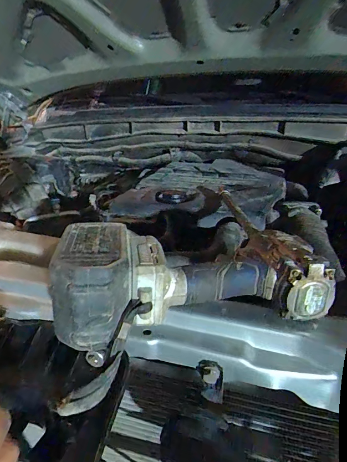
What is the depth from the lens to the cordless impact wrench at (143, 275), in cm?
30.9
